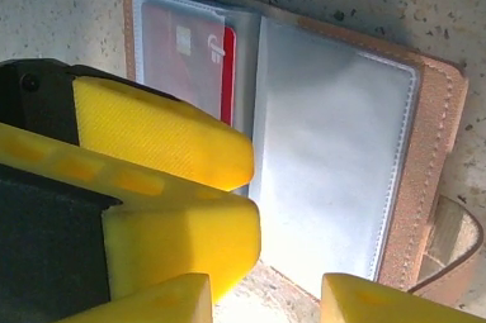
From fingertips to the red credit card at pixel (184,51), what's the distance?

It measures 4.7in.

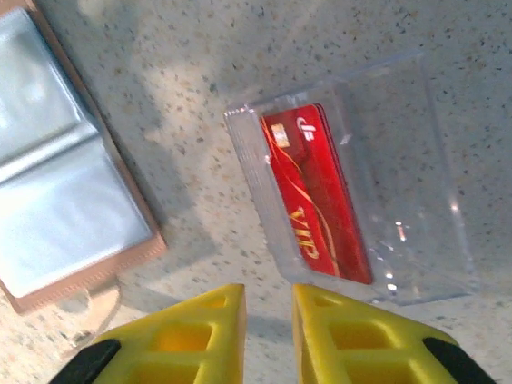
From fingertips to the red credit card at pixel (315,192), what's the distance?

It measures 3.0in.

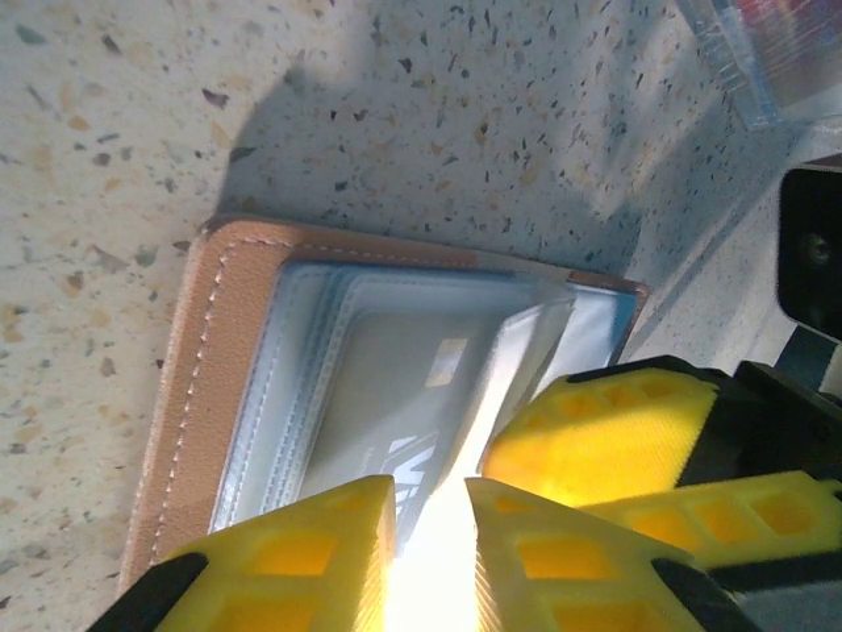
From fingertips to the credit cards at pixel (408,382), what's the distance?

It measures 0.9in.

